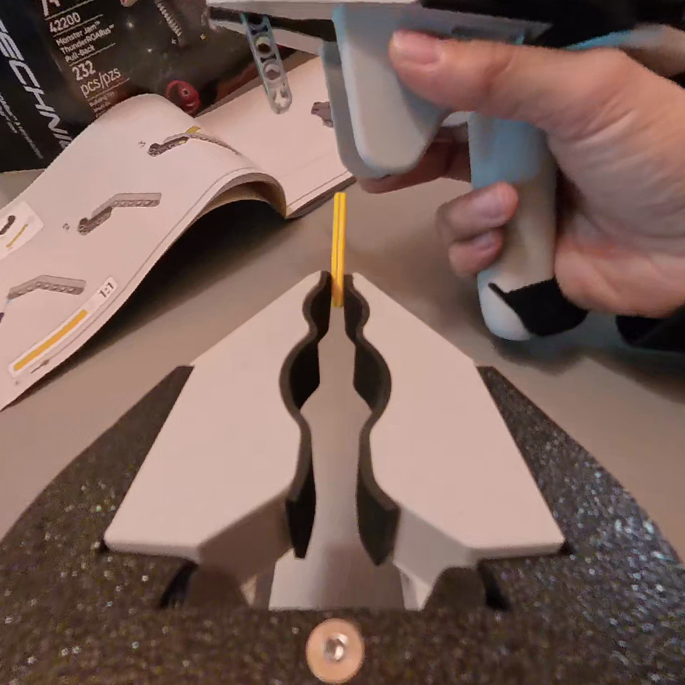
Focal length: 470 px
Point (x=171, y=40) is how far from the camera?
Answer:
28.7 centimetres
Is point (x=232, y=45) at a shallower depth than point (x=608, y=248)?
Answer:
no
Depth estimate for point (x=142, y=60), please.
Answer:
28.0 centimetres
